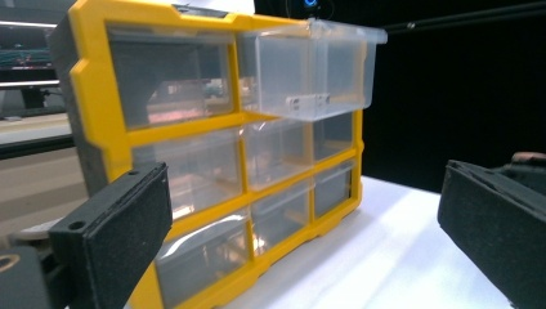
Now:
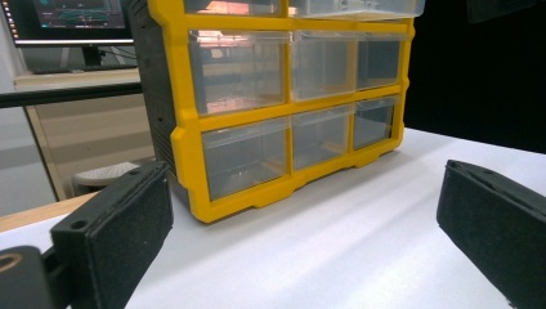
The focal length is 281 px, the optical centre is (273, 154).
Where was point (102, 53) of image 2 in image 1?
[46, 93]
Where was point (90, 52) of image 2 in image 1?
[31, 93]
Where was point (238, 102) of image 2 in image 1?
[194, 205]
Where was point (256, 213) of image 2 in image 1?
out of view
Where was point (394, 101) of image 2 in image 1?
[351, 164]
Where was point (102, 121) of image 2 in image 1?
[46, 171]
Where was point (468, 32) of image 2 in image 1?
[410, 72]
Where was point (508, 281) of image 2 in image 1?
on the gripper
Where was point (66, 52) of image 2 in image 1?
[2, 94]
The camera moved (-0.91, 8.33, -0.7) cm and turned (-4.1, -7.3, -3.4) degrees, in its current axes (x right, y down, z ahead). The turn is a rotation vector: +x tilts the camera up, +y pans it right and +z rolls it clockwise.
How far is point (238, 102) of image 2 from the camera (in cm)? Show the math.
In image 1: (194, 205)
Lens distortion: small
Without the rotation = (194, 205) rotated by (4.1, 7.3, 3.4) degrees = (230, 180)
Shift in y = 180 − 102 = 78 px
Pixels from centre = 180 − 154 = 26 px
Depth = (focal length × move down − pixels from centre × move ahead) / shift = (281 × 8.33 − 26 × (-0.7)) / 78 = (2340.73 − (-18.2)) / 78 = 2358.93 / 78 = 30.2 cm
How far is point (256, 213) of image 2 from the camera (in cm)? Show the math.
In image 1: out of view, so can't triangulate
Estimated depth ≈ 33.5 cm
